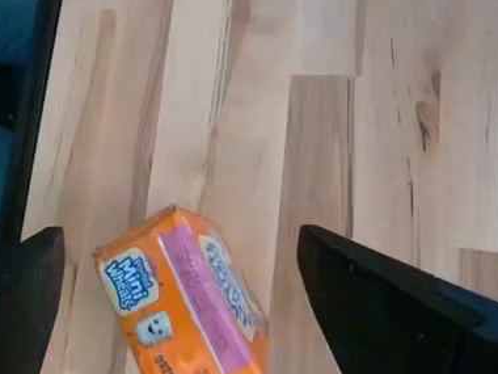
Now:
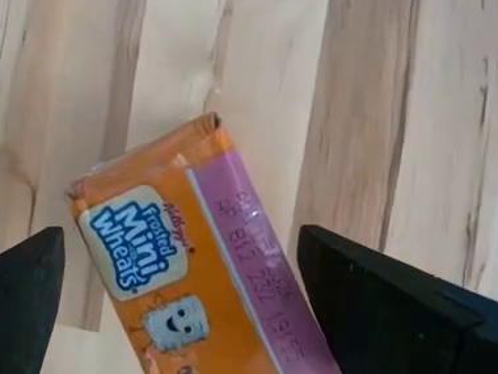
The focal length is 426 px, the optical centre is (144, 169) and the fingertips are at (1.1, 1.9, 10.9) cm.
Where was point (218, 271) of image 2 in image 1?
[176, 295]
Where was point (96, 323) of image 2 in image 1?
out of view
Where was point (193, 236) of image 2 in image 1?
[161, 275]
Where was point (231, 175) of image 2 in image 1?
[180, 238]
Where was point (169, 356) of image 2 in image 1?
[150, 349]
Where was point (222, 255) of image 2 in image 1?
[178, 285]
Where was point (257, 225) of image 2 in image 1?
[198, 267]
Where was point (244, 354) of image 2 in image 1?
[194, 347]
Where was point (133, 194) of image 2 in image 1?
[128, 252]
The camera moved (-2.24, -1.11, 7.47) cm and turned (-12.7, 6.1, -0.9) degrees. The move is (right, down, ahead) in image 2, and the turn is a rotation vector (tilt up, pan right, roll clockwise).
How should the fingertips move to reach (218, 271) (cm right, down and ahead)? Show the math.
In image 1: (176, 295)
Lens distortion: small
With the camera's turn undone = (176, 295) rotated by (12.7, -6.1, 0.9) degrees = (129, 197)
Shift in x = 129 − 218 = -89 px
Pixels from centre = 129 − 144 = -15 px
Depth = (focal length × move right − pixels from centre × move ahead) / shift = (426 × (-2.24) − (-15) × 7.47) / (-89) = (-954.24 − (-112.05)) / (-89) = -842.19 / (-89) = 9.5 cm
Right of the camera = (x − centre x) × depth / focal length = (218 − 144) × 9.5 / 426 = 1.7 cm
Down from the camera = (y − centre y) × depth / focal length = (271 − 169) × 9.5 / 426 = 2.3 cm
Offset = (right, down, depth) − fingertips = (1.7, 2.3, 9.5) − (1.1, 1.9, 10.9) = (0.6, 0.4, -1.4) cm
Would closing now pinch that exact spot? yes
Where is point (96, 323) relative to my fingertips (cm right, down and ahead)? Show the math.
In image 1: out of view, so can't triangulate
Depth ≈ 23.0 cm
Right of the camera = (x − centre x) × depth / focal length = (96 − 144) × 23.0 / 426 = -2.6 cm
Down from the camera = (y − centre y) × depth / focal length = (323 − 169) × 23.0 / 426 = 8.3 cm
Offset = (right, down, depth) − fingertips = (-2.6, 8.3, 23.0) − (1.1, 1.9, 10.9) = (-3.7, 6.4, 12.1) cm
Would closing now pinch that exact spot? no
